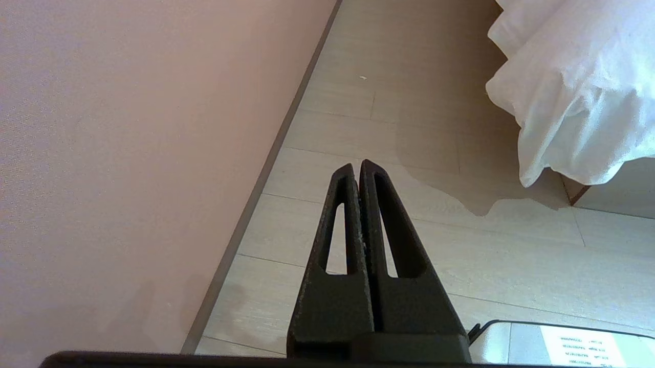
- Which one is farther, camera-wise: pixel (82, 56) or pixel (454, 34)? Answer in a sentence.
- Of pixel (82, 56) and pixel (454, 34), the one sitting further away is pixel (454, 34).
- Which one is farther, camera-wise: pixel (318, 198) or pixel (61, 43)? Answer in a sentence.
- Of pixel (318, 198) and pixel (61, 43), the one sitting further away is pixel (318, 198).
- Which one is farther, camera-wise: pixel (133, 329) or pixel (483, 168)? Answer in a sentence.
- Of pixel (133, 329) and pixel (483, 168), the one sitting further away is pixel (483, 168).
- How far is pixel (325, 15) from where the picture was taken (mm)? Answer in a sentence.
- The depth of pixel (325, 15) is 1420 mm.
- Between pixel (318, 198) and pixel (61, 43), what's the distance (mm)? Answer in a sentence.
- The segment joining pixel (318, 198) and pixel (61, 43) has a length of 681 mm.
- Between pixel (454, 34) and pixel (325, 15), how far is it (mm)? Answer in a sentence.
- Measured in 3D, the distance from pixel (325, 15) to pixel (454, 34) is 647 mm.
